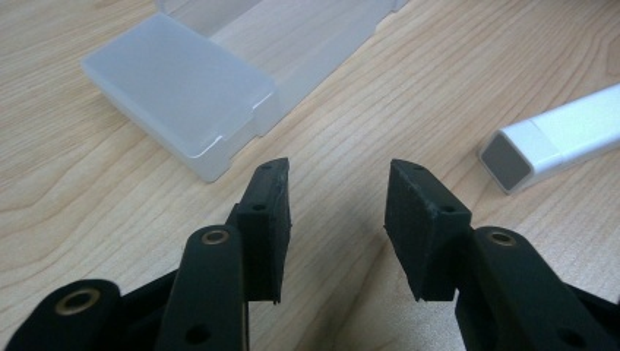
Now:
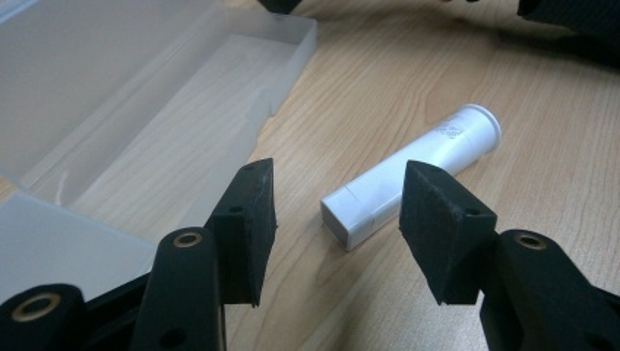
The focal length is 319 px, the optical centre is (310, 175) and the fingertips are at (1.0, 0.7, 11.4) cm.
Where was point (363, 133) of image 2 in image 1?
[527, 73]
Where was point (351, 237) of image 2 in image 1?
[533, 175]
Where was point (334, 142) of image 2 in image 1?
[492, 77]
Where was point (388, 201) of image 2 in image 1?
[584, 143]
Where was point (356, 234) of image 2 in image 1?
[540, 172]
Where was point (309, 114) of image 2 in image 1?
[462, 43]
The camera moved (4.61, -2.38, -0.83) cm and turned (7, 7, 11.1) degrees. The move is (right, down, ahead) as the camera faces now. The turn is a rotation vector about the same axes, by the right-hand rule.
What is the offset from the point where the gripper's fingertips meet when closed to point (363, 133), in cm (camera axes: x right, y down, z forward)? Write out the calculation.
In image 1: (527, 73)
Lens distortion: small
With the camera's turn undone = (527, 73) rotated by (-7, -7, -11.1) degrees = (451, 88)
Shift in x = 451 − 363 = 88 px
Pixels from centre = 451 − 310 = 141 px
Depth = (focal length × move right − pixels from centre × move ahead) / shift = (319 × 4.61 − 141 × (-0.83)) / 88 = (1470.59 − (-117.03)) / 88 = 1587.62 / 88 = 18.0 cm
Right of the camera = (x − centre x) × depth / focal length = (363 − 310) × 18.0 / 319 = 3.0 cm
Down from the camera = (y − centre y) × depth / focal length = (133 − 175) × 18.0 / 319 = -2.4 cm
Offset = (right, down, depth) − fingertips = (3.0, -2.4, 18.0) − (1.0, 0.7, 11.4) = (2.0, -3.1, 6.6) cm
Would closing now pinch that exact spot? no
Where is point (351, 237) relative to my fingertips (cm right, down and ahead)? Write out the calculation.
In image 1: (533, 175)
Lens distortion: small
With the camera's turn undone = (533, 175) rotated by (-7, -7, -11.1) degrees = (479, 176)
Shift in x = 479 − 351 = 128 px
Pixels from centre = 479 − 310 = 169 px
Depth = (focal length × move right − pixels from centre × move ahead) / shift = (319 × 4.61 − 169 × (-0.83)) / 128 = (1470.59 − (-140.27)) / 128 = 1610.86 / 128 = 12.6 cm
Right of the camera = (x − centre x) × depth / focal length = (351 − 310) × 12.6 / 319 = 1.6 cm
Down from the camera = (y − centre y) × depth / focal length = (237 − 175) × 12.6 / 319 = 2.4 cm
Offset = (right, down, depth) − fingertips = (1.6, 2.4, 12.6) − (1.0, 0.7, 11.4) = (0.6, 1.7, 1.2) cm
Would closing now pinch that exact spot? no
